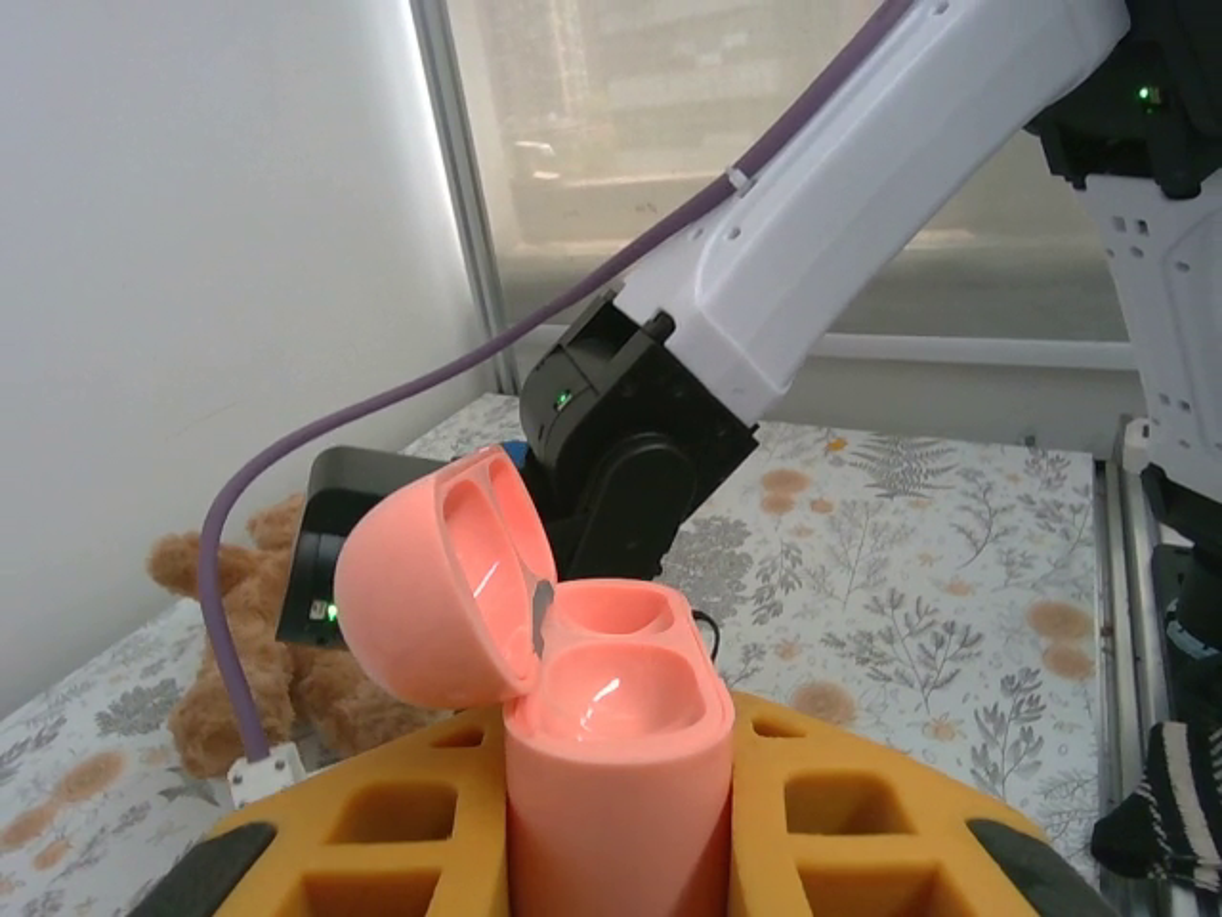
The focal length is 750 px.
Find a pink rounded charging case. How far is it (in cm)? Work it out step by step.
Location: (440, 572)
Endpoints: (404, 488), (492, 701)
Apparent size = √((492 − 404)² + (701 − 488)²) = 230 px
True size ≈ 2.2 cm
Distance = focal length × true size / apparent size = 750 × 2.2 / 230 = 7.2 cm
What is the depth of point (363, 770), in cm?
7.1
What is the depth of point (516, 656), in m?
0.071
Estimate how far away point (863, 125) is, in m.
0.237
